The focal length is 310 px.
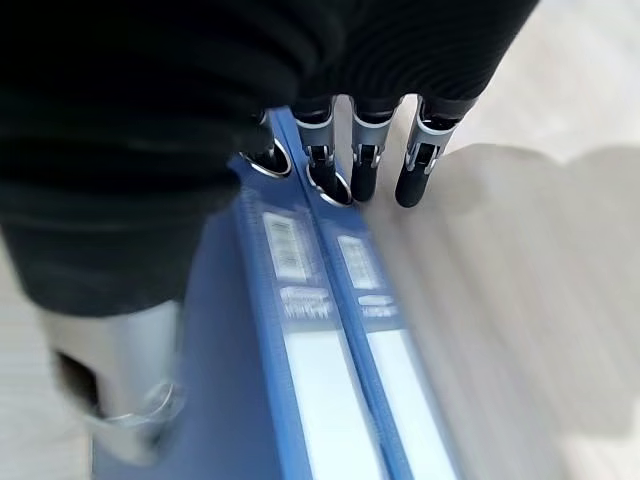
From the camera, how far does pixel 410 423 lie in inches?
5.28

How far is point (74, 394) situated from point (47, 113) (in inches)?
2.27

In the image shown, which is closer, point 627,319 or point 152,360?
point 152,360

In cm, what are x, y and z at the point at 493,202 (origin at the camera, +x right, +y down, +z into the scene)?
(9.9, -2.8, 16.4)

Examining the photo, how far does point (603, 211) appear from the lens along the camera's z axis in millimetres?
137

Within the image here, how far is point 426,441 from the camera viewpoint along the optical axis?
136 millimetres

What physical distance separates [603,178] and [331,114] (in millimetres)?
123

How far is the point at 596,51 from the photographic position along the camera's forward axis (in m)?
0.14

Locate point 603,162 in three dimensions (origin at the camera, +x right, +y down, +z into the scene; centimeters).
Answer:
(13.3, -4.1, 13.8)

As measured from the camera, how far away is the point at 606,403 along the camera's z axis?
129 mm

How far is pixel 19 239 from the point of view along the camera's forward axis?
4.3 cm

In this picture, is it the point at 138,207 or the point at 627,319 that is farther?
the point at 627,319

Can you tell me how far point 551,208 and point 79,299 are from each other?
0.608ft

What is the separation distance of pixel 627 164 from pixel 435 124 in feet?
0.28

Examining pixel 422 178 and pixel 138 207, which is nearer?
pixel 138 207

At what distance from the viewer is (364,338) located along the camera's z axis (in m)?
0.14

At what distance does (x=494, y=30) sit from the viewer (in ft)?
0.23
